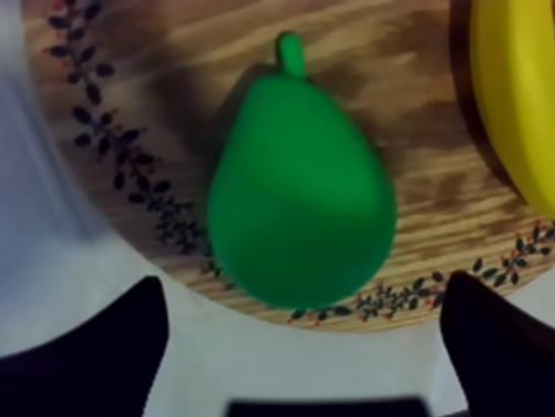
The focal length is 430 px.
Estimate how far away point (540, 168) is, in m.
0.151
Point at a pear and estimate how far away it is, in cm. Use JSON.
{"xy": [301, 200], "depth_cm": 14.7}
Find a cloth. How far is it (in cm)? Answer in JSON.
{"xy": [32, 264], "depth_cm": 20.3}
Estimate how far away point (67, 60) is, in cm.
15.3
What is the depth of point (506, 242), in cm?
21.2
